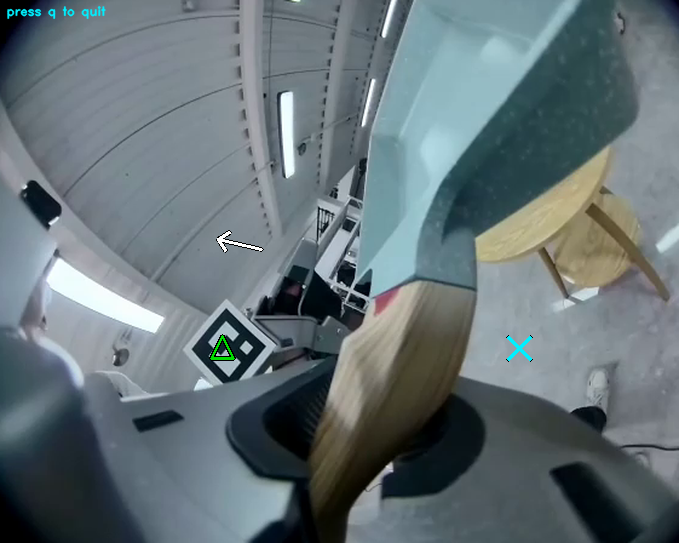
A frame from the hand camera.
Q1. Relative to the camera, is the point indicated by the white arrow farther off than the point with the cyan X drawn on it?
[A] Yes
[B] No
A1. A

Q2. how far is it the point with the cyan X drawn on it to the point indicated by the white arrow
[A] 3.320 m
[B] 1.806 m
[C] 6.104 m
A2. A

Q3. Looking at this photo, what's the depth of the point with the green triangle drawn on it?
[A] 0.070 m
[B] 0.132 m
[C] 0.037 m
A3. B

